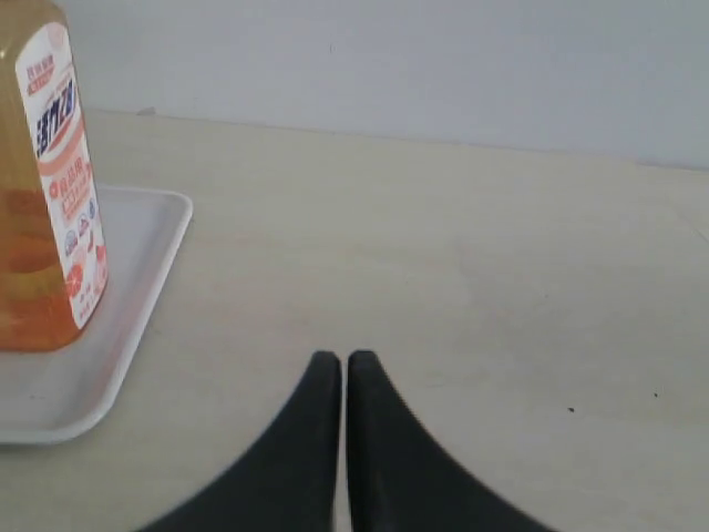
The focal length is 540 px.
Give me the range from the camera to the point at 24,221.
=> approx. 299 millimeters
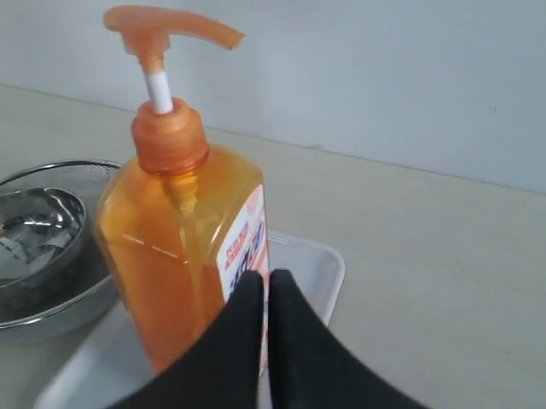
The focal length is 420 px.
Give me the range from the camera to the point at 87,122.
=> approx. 720 millimeters
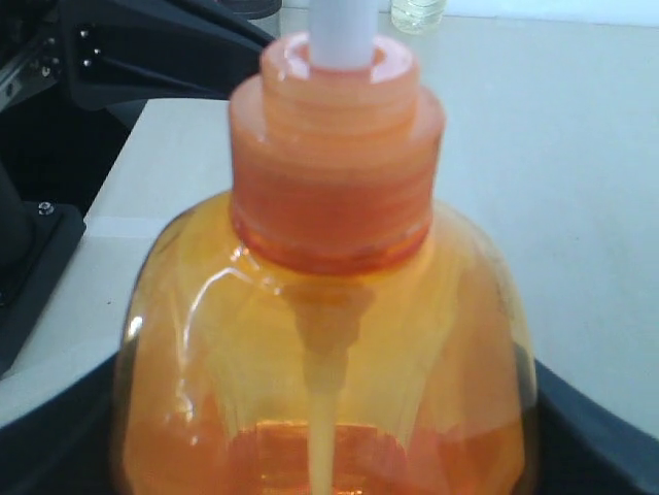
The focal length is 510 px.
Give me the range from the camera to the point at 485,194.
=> approx. 409 millimeters
